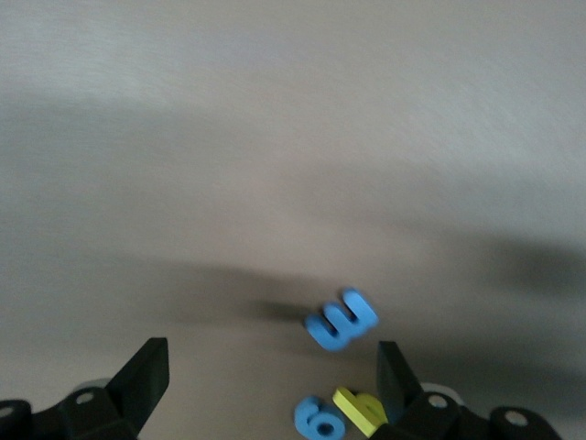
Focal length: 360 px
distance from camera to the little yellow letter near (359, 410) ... 206 millimeters
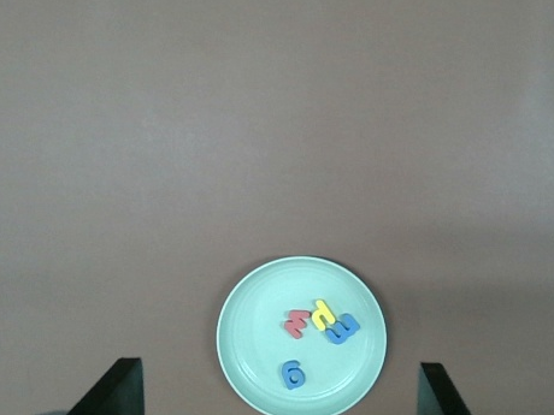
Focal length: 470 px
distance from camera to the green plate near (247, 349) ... 572 millimeters
